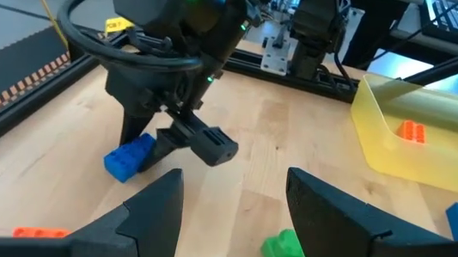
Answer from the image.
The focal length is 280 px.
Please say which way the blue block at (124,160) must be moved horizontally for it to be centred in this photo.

Right.

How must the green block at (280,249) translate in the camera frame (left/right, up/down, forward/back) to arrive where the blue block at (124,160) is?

15.9 cm to the left, 7.4 cm up, 6.4 cm forward.

